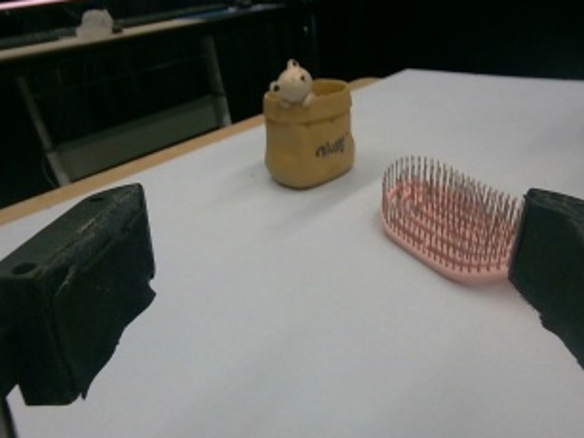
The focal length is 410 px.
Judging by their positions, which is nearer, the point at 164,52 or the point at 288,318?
the point at 288,318

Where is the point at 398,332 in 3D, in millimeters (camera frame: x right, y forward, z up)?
(56, 213, -59)

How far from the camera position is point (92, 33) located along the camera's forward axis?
1.212 m

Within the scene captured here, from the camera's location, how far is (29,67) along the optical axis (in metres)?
0.984

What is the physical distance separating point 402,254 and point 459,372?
3.79 inches

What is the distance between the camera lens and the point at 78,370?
0.074 meters

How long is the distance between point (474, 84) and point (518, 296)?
0.462 meters

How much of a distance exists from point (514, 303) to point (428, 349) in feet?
0.195

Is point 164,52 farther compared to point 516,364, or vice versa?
point 164,52

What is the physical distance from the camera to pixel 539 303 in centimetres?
8.5

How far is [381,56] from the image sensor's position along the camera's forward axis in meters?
1.550

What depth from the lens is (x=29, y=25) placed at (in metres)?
1.389

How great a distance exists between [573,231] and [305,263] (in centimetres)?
20.7

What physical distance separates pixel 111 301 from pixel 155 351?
15.5cm

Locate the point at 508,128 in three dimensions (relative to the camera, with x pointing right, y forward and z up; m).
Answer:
(0.232, 0.435, 0.097)

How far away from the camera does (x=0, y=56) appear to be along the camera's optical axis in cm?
115.9

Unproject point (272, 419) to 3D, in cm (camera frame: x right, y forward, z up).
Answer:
(-0.8, 17.9, -8.8)

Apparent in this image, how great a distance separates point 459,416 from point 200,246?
20.7 centimetres

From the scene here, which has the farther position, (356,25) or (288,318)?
(356,25)

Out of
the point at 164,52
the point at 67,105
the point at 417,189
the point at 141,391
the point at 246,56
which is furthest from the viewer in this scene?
the point at 246,56

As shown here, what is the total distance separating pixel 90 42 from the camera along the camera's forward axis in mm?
1070

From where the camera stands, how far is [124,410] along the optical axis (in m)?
0.193

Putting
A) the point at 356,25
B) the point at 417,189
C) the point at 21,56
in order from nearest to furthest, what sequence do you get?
the point at 417,189 → the point at 21,56 → the point at 356,25
